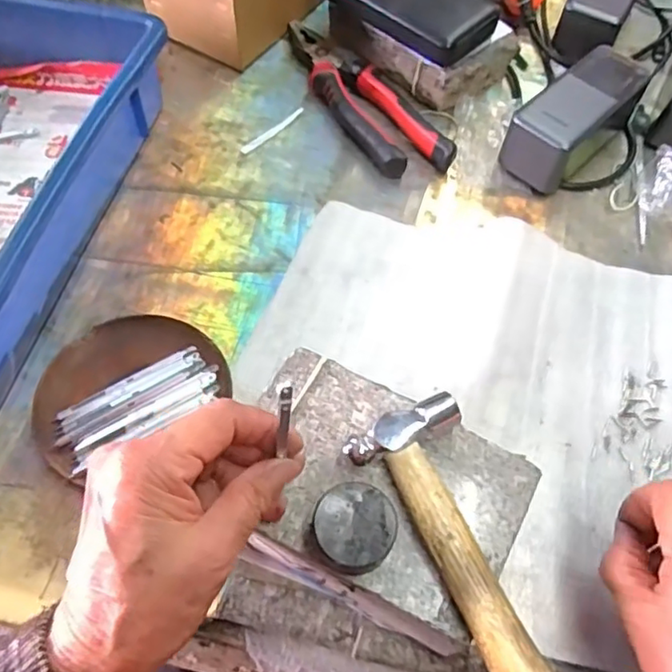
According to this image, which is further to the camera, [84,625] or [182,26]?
[182,26]

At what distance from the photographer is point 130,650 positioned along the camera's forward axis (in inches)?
8.38

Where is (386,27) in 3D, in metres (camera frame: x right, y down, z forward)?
(0.042, -0.261, 0.514)

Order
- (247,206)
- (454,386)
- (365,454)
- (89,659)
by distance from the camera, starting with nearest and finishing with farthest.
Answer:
(89,659)
(365,454)
(454,386)
(247,206)

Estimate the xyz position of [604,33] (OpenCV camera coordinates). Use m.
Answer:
(0.242, -0.273, 0.547)

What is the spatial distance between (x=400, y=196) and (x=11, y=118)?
0.325m

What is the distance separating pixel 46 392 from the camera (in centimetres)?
36.9

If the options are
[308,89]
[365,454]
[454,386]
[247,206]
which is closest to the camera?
[365,454]

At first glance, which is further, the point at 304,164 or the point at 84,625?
the point at 304,164

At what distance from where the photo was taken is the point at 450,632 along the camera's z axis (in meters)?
0.272

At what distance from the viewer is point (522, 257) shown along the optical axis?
41.6cm

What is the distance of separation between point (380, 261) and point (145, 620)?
294 mm

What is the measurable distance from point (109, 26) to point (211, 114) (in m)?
0.099

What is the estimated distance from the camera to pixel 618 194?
0.492 metres

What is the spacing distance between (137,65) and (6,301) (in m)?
0.203

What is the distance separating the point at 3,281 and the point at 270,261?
0.174 m

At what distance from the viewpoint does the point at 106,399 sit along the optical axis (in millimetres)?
374

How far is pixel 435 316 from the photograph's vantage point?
0.414 metres

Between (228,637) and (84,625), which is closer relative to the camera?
(84,625)

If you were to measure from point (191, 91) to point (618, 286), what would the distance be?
39.1 centimetres

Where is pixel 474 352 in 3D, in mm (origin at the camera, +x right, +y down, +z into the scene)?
(91, 11, 395)

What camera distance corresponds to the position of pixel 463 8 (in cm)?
50.2

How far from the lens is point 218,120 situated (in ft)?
1.693
